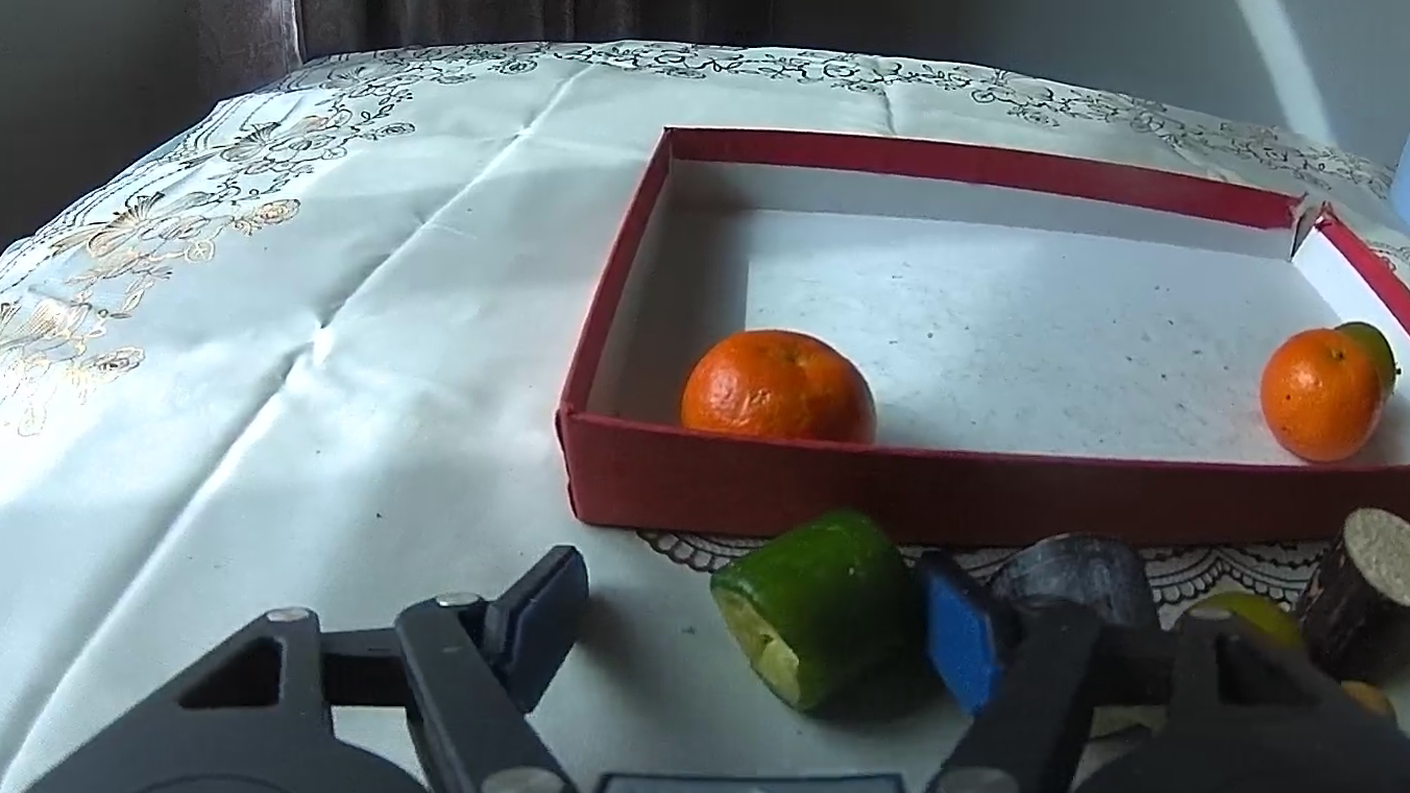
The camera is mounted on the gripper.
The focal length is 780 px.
how long the orange at <764, 382> in real life
Answer in cm. Leave out the unit.

4.1

I'd like to know the distance between the shallow red box at <1061, 335> and the orange at <764, 382>. Answer in cm. Leave out the unit.

13.6

Depth reading at the orange at <764, 382>? Answer in cm. Leave out the unit.

17.1

